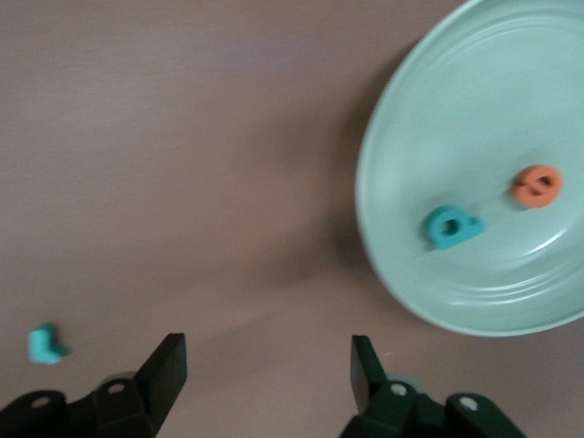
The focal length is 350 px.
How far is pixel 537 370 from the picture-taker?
26.4cm

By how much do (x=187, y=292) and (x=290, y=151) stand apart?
11.5 centimetres

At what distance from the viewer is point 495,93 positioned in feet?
0.635

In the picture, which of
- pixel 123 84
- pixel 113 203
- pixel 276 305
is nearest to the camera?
pixel 123 84

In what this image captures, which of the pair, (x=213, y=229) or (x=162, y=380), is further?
(x=213, y=229)

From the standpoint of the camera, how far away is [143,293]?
9.13 inches

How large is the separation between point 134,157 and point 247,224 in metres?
0.076

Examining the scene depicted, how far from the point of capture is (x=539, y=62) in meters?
0.188

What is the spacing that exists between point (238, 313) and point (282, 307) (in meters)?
0.030

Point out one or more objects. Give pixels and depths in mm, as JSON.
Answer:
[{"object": "round pale green plate", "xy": [438, 119], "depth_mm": 195}]

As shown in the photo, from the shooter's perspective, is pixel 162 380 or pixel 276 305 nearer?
pixel 162 380

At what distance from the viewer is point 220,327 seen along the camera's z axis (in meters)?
0.242

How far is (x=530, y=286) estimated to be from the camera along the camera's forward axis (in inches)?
9.12

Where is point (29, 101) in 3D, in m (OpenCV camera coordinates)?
(-0.146, -0.065, 0.192)

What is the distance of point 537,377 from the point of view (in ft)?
0.874

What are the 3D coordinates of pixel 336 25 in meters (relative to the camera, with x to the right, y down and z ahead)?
(0.022, -0.104, 0.186)

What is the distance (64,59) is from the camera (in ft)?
0.612

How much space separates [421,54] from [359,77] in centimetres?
3.5
